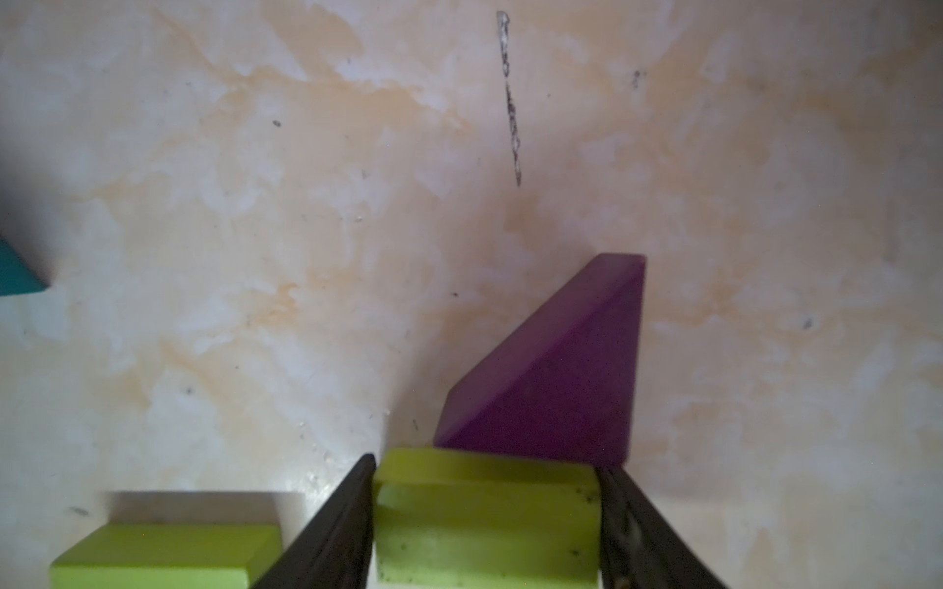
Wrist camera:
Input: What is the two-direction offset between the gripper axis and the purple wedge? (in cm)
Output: 1.7 cm right, 4.2 cm up.
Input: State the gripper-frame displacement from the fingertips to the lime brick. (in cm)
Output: 0.2 cm right, 0.2 cm down, 1.1 cm back.
